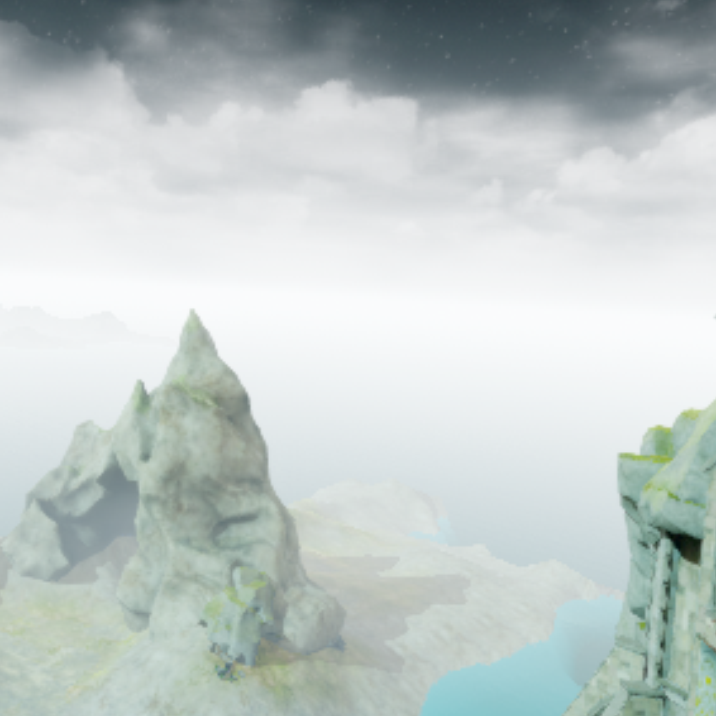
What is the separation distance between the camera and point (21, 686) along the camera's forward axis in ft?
209

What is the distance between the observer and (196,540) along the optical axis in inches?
2894

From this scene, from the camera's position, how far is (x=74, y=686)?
2522 inches

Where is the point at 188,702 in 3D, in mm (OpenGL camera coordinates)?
(-13534, -26248, -61051)

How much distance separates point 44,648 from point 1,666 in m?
5.51

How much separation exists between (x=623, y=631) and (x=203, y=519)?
39053 mm

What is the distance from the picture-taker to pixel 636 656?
3935 cm

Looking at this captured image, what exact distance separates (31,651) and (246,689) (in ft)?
72.1

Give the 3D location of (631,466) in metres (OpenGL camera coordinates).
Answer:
(10.48, -4.41, -36.07)

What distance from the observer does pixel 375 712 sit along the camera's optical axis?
71.5 m

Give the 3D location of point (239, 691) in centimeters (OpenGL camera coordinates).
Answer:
(-989, -2580, -6262)

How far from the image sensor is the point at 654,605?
3534cm

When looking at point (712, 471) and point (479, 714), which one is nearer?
point (712, 471)

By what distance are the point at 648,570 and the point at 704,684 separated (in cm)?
1220

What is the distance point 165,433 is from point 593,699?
4431 centimetres

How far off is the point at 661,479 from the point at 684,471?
1.79 m

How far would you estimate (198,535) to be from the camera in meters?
74.0

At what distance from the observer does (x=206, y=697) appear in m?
61.5

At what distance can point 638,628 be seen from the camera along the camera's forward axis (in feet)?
153
